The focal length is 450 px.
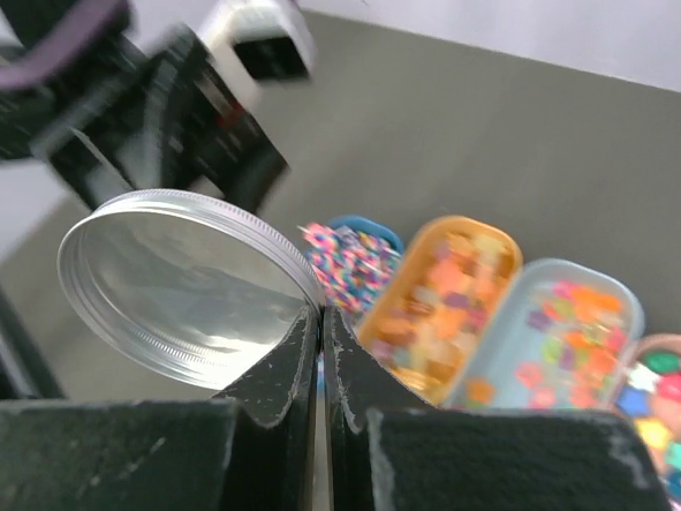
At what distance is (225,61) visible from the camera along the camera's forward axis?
272 millimetres

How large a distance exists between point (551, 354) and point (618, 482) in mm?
400

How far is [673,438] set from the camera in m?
0.332

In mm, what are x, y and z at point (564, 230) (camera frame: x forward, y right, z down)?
(455, 225, -26)

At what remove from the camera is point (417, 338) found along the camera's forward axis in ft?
1.431

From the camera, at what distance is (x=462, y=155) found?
54.2 centimetres

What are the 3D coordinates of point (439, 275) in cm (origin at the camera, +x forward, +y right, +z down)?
(46.2, 10.1, 2.0)

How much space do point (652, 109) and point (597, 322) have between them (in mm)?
268

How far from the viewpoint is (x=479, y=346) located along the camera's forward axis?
0.403m

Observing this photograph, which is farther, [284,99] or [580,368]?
[284,99]

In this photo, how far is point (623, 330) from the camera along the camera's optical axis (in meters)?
0.373

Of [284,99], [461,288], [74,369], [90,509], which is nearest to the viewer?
[90,509]

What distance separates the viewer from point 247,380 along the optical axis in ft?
0.292

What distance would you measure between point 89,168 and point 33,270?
0.626 metres

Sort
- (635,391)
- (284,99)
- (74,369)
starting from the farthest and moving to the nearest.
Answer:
(284,99), (74,369), (635,391)

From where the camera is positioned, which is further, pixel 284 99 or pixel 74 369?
pixel 284 99

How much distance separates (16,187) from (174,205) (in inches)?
34.17

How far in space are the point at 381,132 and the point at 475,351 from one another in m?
0.328

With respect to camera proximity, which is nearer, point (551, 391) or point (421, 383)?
point (551, 391)

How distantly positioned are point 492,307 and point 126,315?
344 mm

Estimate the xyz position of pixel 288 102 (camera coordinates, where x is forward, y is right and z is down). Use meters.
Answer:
(0.702, -0.081, -0.239)

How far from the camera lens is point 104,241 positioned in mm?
136

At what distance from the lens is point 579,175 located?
0.479 metres
